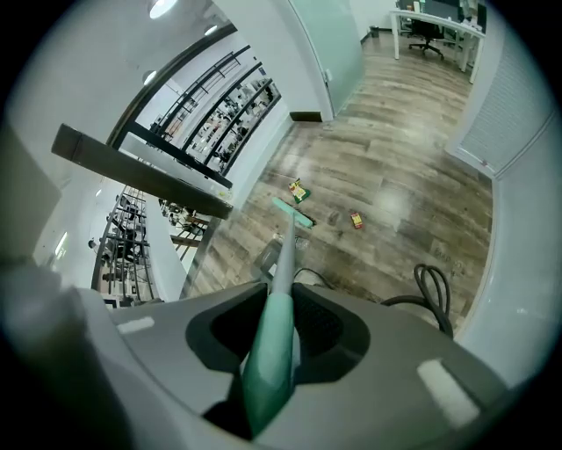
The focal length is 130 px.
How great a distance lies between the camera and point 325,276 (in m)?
0.680

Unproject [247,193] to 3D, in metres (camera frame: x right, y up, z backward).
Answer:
(-0.287, 0.232, -1.094)

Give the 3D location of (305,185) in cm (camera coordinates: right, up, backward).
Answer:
(16.3, 24.1, -88.1)

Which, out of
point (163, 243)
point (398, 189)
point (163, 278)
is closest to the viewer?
point (398, 189)

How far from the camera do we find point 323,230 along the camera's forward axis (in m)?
0.750

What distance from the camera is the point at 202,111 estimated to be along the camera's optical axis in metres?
4.470

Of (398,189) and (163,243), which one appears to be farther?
(163,243)

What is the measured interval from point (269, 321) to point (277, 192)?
3.077 feet

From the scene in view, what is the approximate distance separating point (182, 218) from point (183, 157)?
510.8 cm

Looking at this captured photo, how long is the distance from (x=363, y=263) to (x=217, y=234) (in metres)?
1.158

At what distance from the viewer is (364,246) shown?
0.627m

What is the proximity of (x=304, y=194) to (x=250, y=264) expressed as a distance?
61.3cm

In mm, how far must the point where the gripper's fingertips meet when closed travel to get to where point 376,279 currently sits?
709

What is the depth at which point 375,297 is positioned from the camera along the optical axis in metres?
0.535

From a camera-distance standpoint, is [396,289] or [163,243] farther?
[163,243]

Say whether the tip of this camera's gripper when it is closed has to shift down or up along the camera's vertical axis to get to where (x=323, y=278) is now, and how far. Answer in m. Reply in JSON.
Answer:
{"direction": "down", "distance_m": 0.261}

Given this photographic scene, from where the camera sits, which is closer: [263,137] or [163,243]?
[263,137]

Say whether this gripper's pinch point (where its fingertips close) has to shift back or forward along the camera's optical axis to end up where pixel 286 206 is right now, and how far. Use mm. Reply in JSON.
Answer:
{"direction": "forward", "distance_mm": 522}

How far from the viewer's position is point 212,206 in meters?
0.976

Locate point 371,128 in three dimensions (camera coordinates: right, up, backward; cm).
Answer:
(67.0, 68.3, -75.1)

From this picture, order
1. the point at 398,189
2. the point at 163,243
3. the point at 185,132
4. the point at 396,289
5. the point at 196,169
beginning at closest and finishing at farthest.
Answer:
the point at 396,289, the point at 398,189, the point at 196,169, the point at 163,243, the point at 185,132

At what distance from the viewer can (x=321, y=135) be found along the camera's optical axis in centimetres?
92.8

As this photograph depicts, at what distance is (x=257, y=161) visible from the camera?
1039 millimetres

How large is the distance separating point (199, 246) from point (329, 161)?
4.656ft

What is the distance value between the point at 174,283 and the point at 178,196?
64.73 inches

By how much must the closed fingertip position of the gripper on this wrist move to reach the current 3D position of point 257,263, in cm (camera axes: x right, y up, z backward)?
(-15.5, -23.9, -78.4)

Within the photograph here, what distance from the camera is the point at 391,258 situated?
0.550 meters
